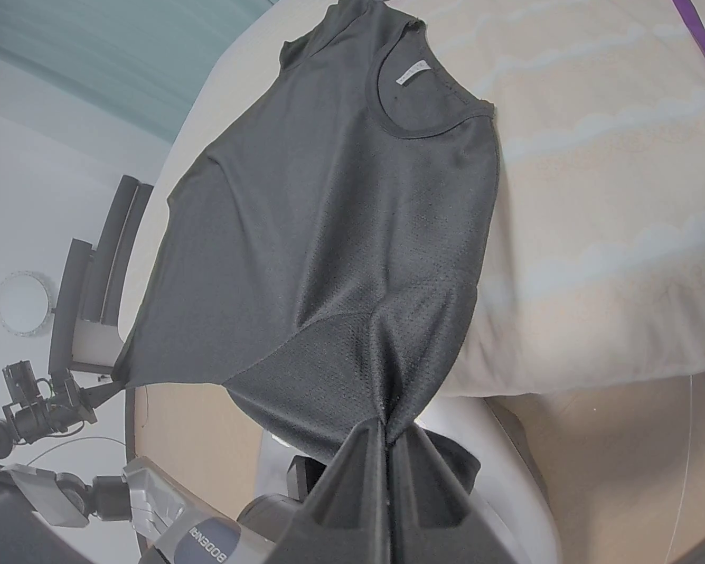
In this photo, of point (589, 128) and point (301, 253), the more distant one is point (301, 253).
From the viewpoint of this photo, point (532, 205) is 12.6 cm away.
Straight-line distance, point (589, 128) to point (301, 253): 22.0 cm.
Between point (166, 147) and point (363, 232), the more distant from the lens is point (166, 147).
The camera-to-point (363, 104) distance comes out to 21.6 cm.
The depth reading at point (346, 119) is 22.1 cm.
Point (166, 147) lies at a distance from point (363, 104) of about 302.5 cm.
